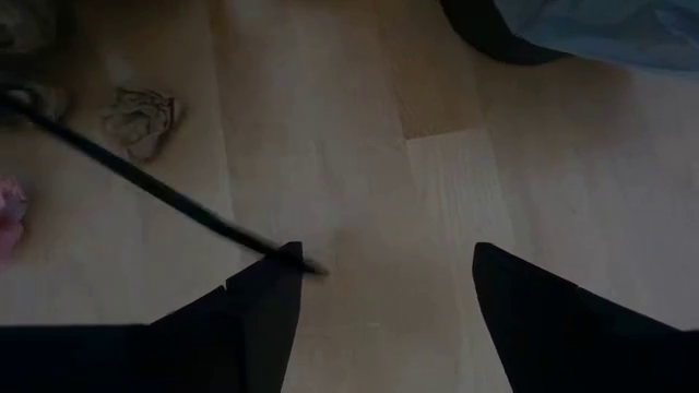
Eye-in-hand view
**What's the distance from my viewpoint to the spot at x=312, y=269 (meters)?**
0.163 meters

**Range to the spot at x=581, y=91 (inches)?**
7.3 inches

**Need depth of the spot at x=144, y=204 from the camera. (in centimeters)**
16.4 centimeters

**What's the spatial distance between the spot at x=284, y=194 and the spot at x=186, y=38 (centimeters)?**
9.6 centimeters

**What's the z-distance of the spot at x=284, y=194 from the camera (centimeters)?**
16.8 centimeters

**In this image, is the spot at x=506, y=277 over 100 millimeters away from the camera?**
no

